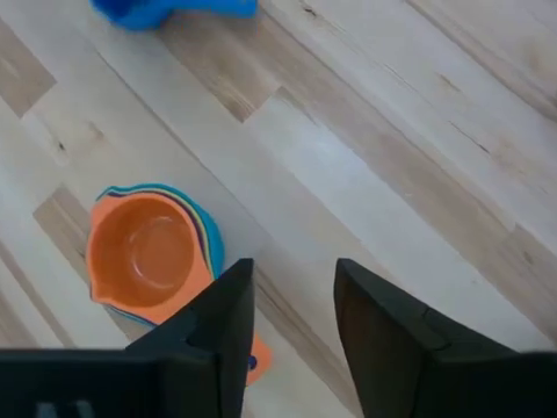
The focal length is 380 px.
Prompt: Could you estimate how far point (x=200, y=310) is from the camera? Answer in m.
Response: Approximately 0.072 meters

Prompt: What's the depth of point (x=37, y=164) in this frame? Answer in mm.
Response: Approximately 310 millimeters

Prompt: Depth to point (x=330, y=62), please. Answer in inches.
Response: Approximately 11.7 inches

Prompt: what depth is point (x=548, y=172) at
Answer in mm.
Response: Approximately 272 millimeters

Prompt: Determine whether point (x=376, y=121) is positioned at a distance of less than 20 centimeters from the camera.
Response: No

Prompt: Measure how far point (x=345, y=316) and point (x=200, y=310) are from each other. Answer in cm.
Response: Approximately 4.1 centimeters

